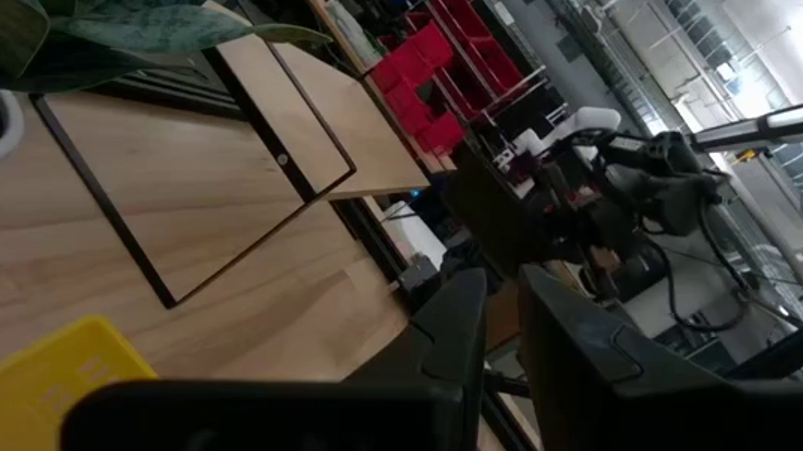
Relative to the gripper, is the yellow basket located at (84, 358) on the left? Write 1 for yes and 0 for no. 1
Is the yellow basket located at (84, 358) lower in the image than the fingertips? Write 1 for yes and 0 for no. 1
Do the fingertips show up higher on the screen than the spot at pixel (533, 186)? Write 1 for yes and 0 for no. 0
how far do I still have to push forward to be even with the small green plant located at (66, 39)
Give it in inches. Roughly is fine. 5
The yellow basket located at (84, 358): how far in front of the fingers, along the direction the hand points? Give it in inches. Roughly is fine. 4
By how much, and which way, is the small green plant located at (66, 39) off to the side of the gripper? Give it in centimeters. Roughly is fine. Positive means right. -18
